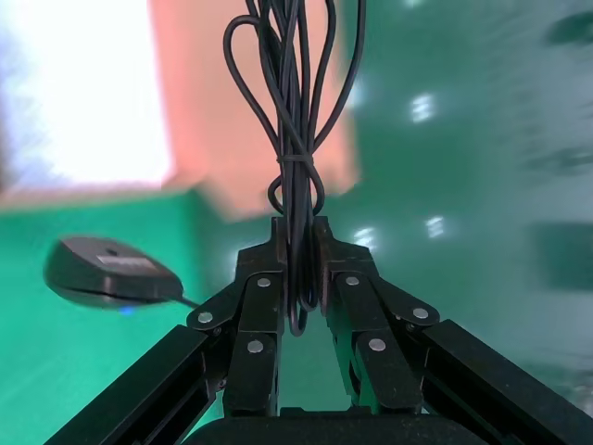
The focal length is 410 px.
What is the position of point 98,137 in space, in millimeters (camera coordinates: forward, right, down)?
(370, -186, -80)

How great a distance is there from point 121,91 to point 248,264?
33.8cm

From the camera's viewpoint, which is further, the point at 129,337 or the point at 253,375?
the point at 129,337

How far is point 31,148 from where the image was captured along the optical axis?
1.087ft

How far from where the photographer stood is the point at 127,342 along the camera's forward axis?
1.247 feet

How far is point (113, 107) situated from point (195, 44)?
13.0 centimetres

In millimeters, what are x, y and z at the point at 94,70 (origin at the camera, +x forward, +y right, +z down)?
(369, -191, -142)

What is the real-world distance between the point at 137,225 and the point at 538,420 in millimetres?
382

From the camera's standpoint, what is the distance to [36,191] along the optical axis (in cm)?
33.3

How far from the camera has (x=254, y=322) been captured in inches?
3.77

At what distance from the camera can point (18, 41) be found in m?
0.33

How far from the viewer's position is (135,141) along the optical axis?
39.6cm

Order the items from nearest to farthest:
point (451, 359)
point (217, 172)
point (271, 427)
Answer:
1. point (271, 427)
2. point (451, 359)
3. point (217, 172)

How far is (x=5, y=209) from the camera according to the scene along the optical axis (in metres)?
0.32

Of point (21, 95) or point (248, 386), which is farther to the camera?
point (21, 95)

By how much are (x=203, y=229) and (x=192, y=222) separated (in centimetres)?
1.6

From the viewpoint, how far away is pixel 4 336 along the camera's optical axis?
1.027 ft

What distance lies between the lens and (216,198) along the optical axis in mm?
460

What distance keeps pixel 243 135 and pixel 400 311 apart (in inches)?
16.49

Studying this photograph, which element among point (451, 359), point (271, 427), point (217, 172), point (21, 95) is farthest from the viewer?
point (217, 172)

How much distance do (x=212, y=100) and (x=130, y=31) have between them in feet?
0.36

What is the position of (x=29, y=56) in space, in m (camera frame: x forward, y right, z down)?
(0.333, -0.230, -0.143)

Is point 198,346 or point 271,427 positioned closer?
point 271,427
